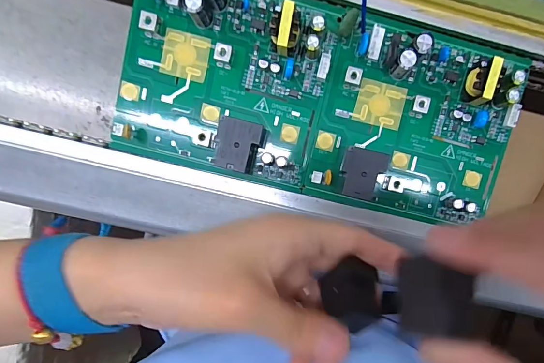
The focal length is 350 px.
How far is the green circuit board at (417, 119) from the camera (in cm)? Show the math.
Endpoints: (322, 97), (505, 151)
True size ≈ 12.5 cm
Size in pixels = √((505 - 322)² + (151 - 97)²) = 191 px
Depth = focal length · true size / size in pixels = 350 · 12.5 / 191 = 22.9 cm
